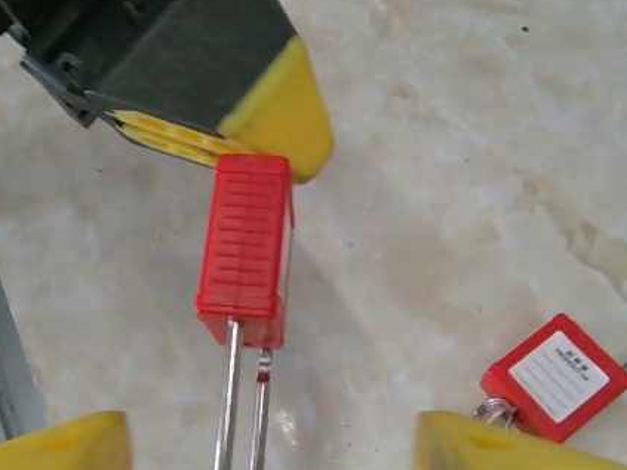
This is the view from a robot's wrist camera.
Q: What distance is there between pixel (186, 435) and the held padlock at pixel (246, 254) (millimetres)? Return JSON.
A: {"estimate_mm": 158}
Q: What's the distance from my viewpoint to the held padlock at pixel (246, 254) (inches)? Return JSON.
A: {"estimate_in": 5.6}
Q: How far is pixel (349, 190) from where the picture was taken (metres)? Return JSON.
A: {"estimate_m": 0.328}
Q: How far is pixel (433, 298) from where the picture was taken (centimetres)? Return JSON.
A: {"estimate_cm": 29.2}
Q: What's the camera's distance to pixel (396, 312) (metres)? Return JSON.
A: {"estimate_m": 0.290}
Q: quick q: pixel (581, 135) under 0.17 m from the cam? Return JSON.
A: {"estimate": false}
